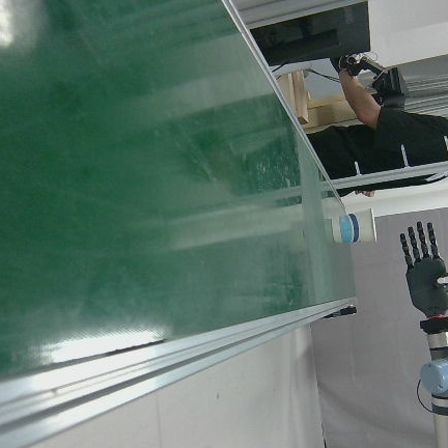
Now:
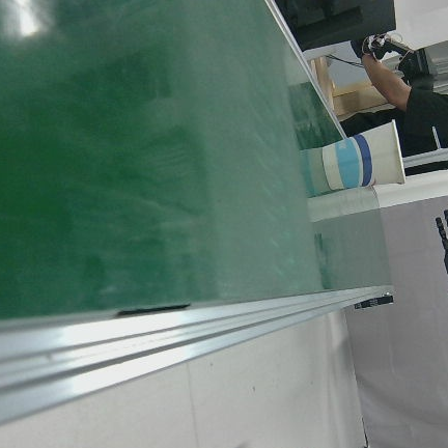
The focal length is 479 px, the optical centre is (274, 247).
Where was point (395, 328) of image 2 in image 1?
[357, 337]
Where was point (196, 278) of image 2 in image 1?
[173, 313]
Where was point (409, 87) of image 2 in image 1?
[379, 106]
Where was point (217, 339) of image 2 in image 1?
[189, 366]
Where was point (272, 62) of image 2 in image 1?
[248, 98]
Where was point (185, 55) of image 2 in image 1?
[171, 110]
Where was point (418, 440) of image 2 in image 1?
[375, 446]
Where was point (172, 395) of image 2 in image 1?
[139, 403]
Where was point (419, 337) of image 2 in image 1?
[380, 347]
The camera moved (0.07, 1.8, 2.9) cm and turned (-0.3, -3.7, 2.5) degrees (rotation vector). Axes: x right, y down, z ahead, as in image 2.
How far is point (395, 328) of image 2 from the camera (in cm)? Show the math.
Same point in image 1: (357, 337)
Lens distortion: small
Corrected for the turn = (357, 337) rotated by (0.3, 3.7, -2.5) degrees = (393, 331)
Parallax in y = 331 - 328 = 3 px, too small to triangulate
Depth ~ 161.9 cm
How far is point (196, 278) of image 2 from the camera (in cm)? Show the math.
Same point in image 1: (173, 313)
Lens distortion: small
Corrected for the turn = (173, 313) rotated by (0.3, 3.7, -2.5) degrees = (208, 313)
Parallax in y = 313 - 278 = 35 px
Pixels from centre = 313 - 247 = 66 px
Depth = (focal length * move down - pixels from centre * move ahead) / parallax = (479 * 1.8 - 66 * 2.9) / 35 = (862.2 - 191.4) / 35 = 670.8 / 35 = 19.2 cm
